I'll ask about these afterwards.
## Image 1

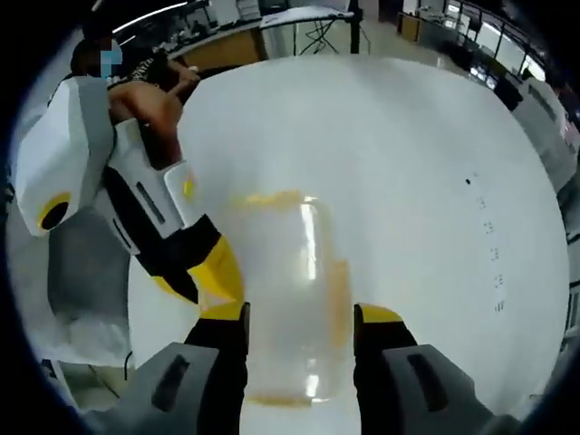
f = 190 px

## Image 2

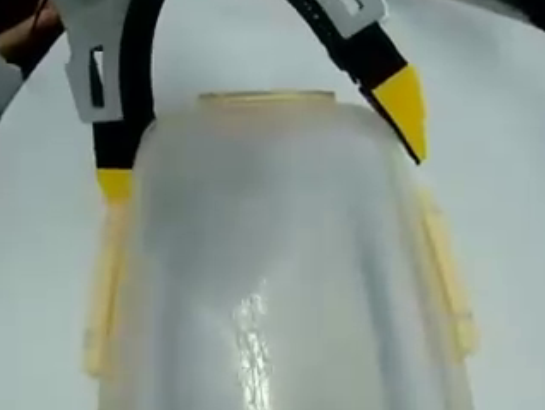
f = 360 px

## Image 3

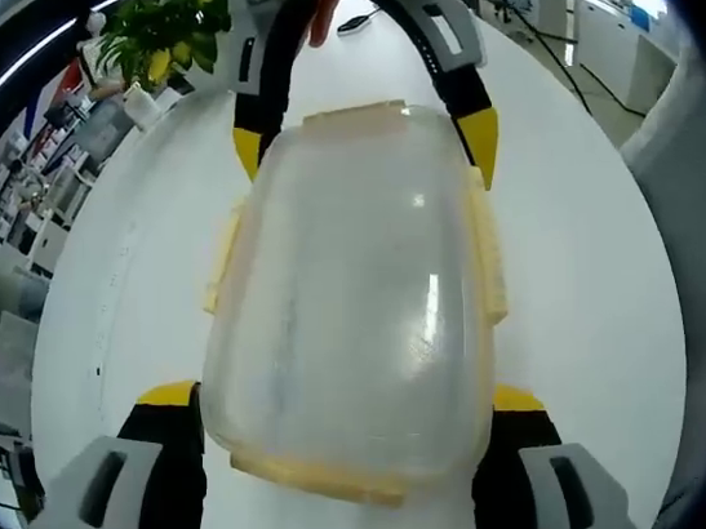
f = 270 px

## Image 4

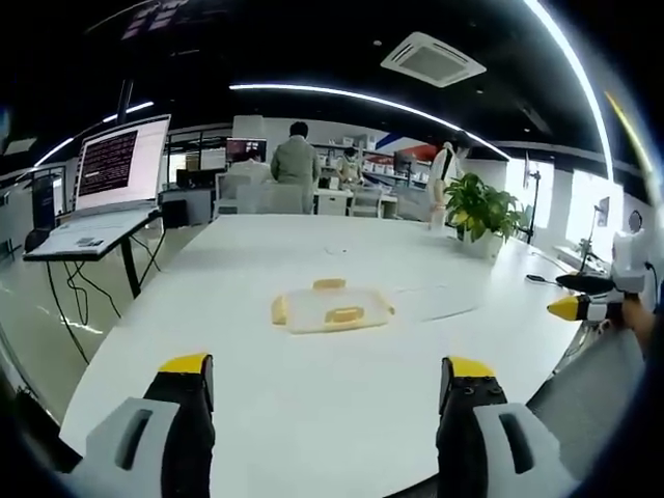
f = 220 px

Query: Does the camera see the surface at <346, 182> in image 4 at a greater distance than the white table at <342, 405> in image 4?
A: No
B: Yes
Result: B
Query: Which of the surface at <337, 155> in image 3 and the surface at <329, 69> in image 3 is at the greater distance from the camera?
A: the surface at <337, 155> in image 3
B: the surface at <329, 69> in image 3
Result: B
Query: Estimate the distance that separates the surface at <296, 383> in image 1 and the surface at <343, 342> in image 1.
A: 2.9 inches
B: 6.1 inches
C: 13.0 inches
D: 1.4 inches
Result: A
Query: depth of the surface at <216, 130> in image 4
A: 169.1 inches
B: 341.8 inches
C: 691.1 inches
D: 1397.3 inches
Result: A
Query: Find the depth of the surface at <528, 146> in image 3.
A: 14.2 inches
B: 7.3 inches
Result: B
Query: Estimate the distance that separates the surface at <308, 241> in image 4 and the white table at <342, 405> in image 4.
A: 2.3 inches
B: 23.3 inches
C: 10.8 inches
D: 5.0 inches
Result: B
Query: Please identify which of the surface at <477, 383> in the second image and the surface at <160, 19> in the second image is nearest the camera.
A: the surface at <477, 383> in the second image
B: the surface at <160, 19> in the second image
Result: A
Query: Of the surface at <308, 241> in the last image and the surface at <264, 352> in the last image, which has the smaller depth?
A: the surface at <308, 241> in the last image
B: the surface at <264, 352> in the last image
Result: B
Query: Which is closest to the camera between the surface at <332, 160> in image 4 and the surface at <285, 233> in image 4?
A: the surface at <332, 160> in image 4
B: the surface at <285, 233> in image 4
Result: B
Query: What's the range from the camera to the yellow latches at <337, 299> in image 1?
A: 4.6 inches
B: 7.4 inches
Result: B
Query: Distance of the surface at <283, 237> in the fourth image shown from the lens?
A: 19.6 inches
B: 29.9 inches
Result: B
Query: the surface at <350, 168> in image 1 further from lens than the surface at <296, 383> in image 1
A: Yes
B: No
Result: A
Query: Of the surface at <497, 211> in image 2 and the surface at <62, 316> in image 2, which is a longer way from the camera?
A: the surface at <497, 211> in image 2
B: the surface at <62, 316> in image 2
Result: A
